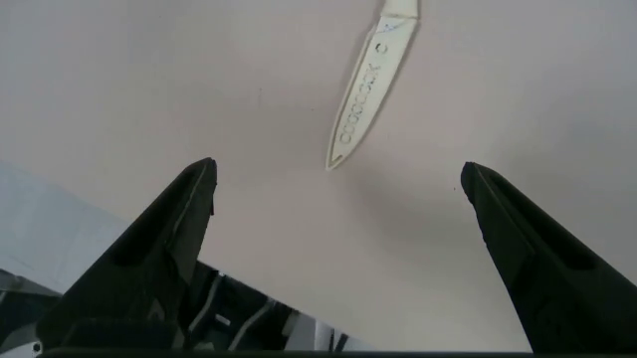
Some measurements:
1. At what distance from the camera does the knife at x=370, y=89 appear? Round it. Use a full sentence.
From the lens, the knife at x=370, y=89 is about 21 centimetres away.
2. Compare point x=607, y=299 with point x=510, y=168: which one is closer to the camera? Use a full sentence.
Of point x=607, y=299 and point x=510, y=168, the camera is closer to point x=607, y=299.
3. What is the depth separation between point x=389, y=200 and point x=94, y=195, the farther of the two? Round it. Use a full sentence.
In this image, point x=94, y=195 is behind point x=389, y=200 by roughly 3 centimetres.
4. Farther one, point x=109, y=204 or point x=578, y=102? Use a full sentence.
Comparing how far point x=109, y=204 and point x=578, y=102 are from the camera, the farther is point x=109, y=204.
